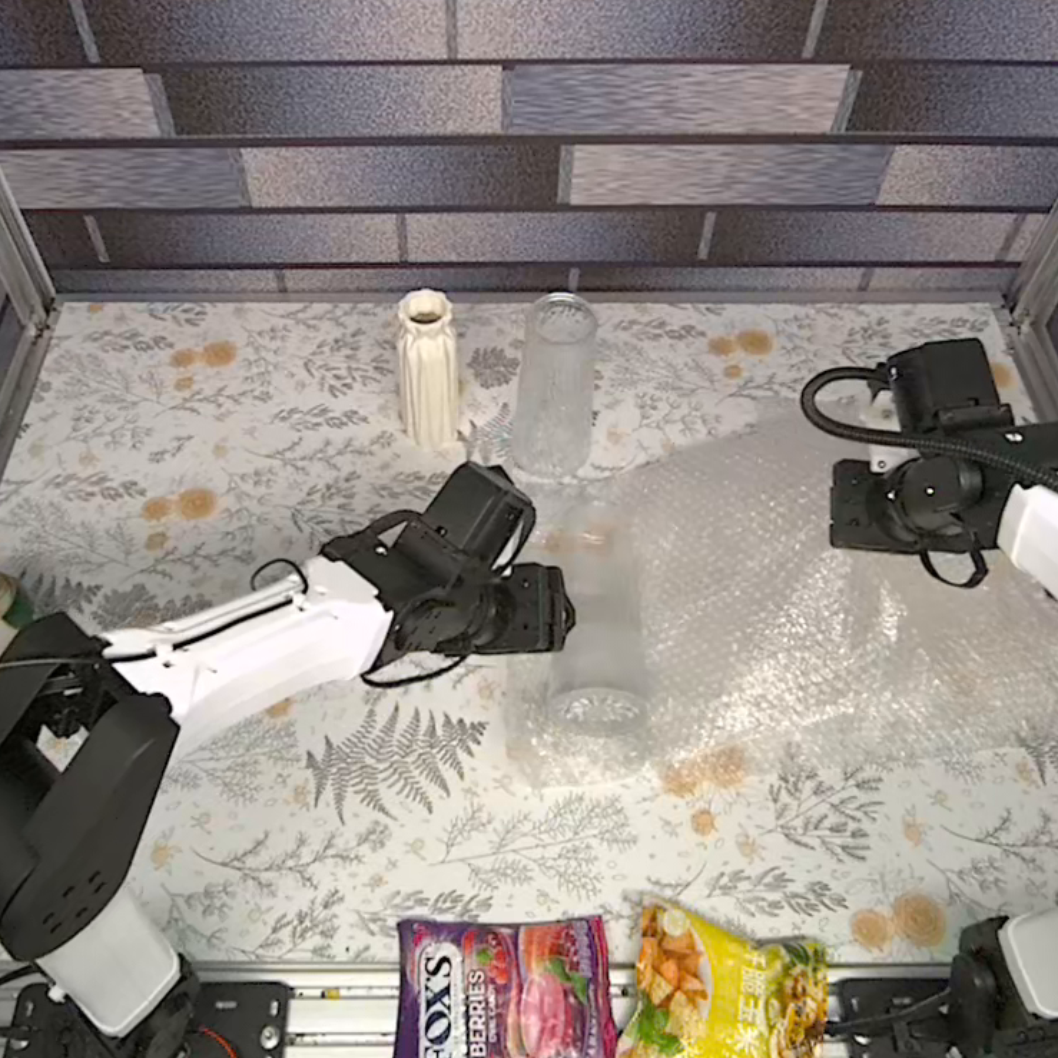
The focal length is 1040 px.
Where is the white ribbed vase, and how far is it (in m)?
(427, 317), 0.987 m
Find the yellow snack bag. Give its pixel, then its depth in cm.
(739, 1018), 72.5 cm
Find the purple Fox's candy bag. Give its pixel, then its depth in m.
(494, 1018), 0.740 m
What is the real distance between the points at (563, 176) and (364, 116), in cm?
22.9
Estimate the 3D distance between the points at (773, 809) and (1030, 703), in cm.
24.6
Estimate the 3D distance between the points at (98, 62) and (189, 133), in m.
0.11
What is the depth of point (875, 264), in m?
1.25
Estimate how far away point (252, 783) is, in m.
0.88
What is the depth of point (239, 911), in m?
0.82
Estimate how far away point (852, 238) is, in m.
1.22
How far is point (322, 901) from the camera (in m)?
0.82
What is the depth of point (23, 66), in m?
1.03
